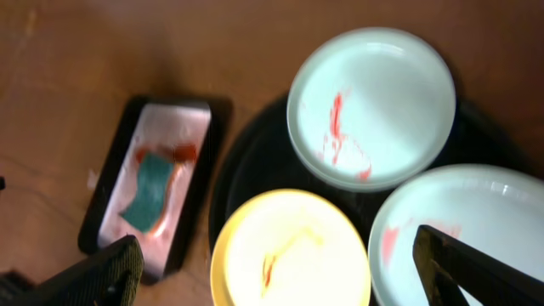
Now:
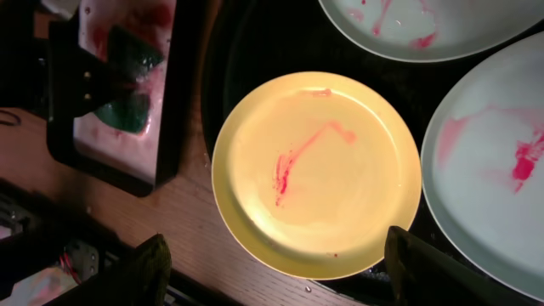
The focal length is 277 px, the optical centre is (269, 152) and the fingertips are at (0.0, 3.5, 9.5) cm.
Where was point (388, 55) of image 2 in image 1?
[342, 181]
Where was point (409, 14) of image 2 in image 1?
[352, 155]
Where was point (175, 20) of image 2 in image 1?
[197, 161]
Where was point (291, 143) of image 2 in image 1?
[276, 244]
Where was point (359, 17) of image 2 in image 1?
[321, 156]
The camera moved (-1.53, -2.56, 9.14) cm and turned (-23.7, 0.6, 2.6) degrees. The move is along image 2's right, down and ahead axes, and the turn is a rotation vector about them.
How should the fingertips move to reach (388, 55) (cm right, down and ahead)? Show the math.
Same point in image 1: (342, 181)
Lens distortion: small
With the camera's turn undone = (342, 181) rotated by (23.7, -0.6, -2.6) degrees = (341, 60)
Shift in x = 341 - 388 = -47 px
Pixels from centre = 341 - 269 = 72 px
Depth = (focal length * move right - pixels from centre * move ahead) / shift = (277 * (-1.53) - 72 * 9.14) / (-47) = (-423.81 - 658.08) / (-47) = -1081.89 / (-47) = 23.0 cm
Right of the camera = (x - centre x) * depth / focal length = (388 - 269) * 23.0 / 277 = 9.9 cm
Down from the camera = (y - centre y) * depth / focal length = (55 - 152) * 23.0 / 277 = -8.1 cm
From the fingertips = (right, down, depth) - fingertips = (9.9, -8.1, 23.0) - (0.0, 3.5, 9.5) = (9.9, -11.6, 13.5) cm
Would closing now pinch that exact spot? no
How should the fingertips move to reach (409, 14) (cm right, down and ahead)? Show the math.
Same point in image 1: (352, 155)
Lens distortion: small
With the camera's turn undone = (352, 155) rotated by (23.7, -0.6, -2.6) degrees = (353, 30)
Shift in x = 353 - 409 = -56 px
Pixels from centre = 353 - 269 = 84 px
Depth = (focal length * move right - pixels from centre * move ahead) / shift = (277 * (-1.53) - 84 * 9.14) / (-56) = (-423.81 - 767.76) / (-56) = -1191.57 / (-56) = 21.3 cm
Right of the camera ~ 11.0 cm
Down from the camera ~ -10.7 cm
From the fingertips = (right, down, depth) - fingertips = (11.0, -10.7, 21.3) - (0.0, 3.5, 9.5) = (11.0, -14.2, 11.8) cm
Would closing now pinch that exact spot? no
